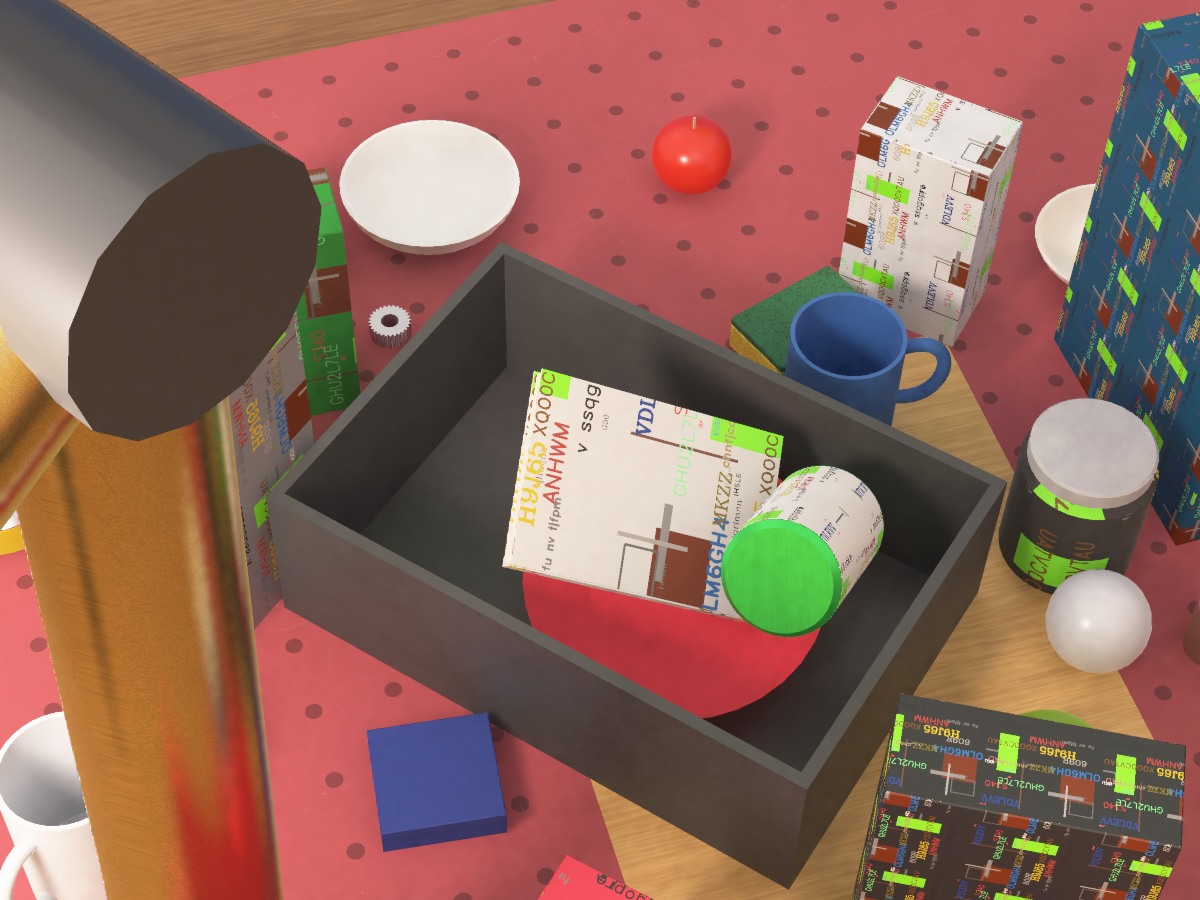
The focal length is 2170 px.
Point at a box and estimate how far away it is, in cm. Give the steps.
Pixel: (436, 781)
Opposite edges: (375, 791), (498, 772)
Size in pixels = sqrt((498 - 375)^2 + (791 - 772)^2) = 124 px
Real size: about 7.6 cm
Depth = focal length * real size / size in pixels = 2170 * 7.6 / 124 = 133.0 cm
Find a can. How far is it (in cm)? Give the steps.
Pixel: (802, 551)
Opposite edges: (754, 514), (851, 587)
Size in pixels = sqrt((851 - 754)^2 + (587 - 514)^2) = 121 px
Real size: about 7.1 cm
Depth = focal length * real size / size in pixels = 2170 * 7.1 / 121 = 127.3 cm
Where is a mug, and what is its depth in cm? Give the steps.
Pixel: (858, 350)
Opposite edges: (793, 320), (938, 388)
Size in pixels = sqrt((938 - 793)^2 + (388 - 320)^2) = 160 px
Real size: about 11.6 cm
Depth = focal length * real size / size in pixels = 2170 * 11.6 / 160 = 157.3 cm
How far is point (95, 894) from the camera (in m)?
1.262
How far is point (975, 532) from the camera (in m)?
1.333
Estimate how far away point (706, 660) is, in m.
1.367
